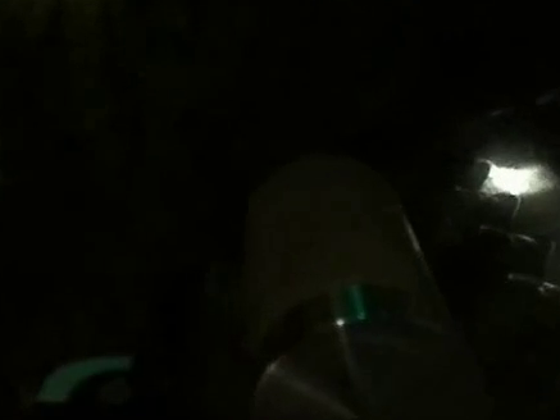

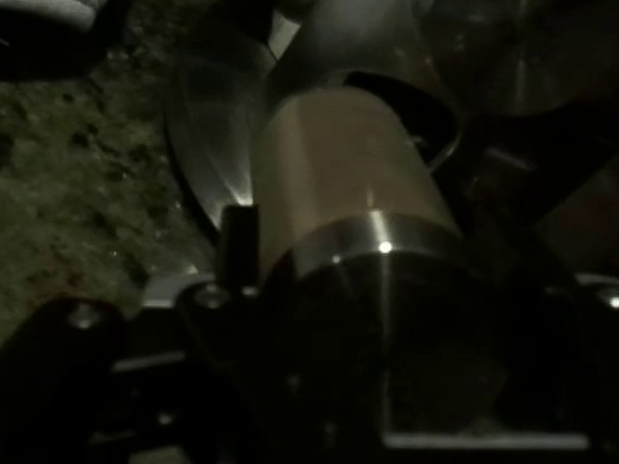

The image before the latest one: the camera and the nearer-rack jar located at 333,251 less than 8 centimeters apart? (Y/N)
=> N
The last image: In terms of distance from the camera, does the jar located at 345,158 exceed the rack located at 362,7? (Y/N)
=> N
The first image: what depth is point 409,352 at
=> About 16.7 centimeters from the camera.
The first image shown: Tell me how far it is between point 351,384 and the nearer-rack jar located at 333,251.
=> roughly 3.5 centimeters
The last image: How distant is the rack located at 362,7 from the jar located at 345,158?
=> I get 8.9 centimeters.
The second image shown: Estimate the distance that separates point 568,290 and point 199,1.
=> About 28.4 centimeters.
